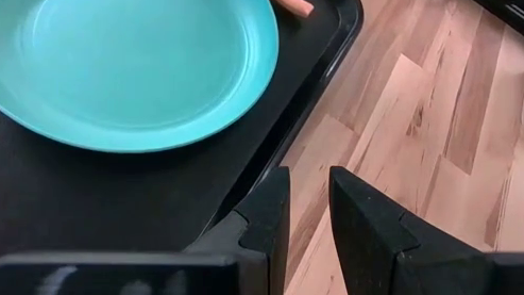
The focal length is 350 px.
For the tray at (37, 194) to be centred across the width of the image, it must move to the right.
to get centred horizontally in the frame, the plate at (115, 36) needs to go right.
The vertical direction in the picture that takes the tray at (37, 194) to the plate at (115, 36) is up.
